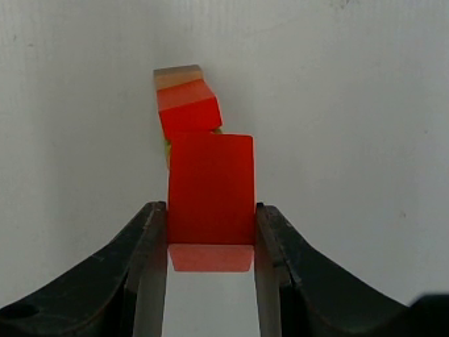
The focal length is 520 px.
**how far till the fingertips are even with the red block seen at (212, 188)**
5 mm.

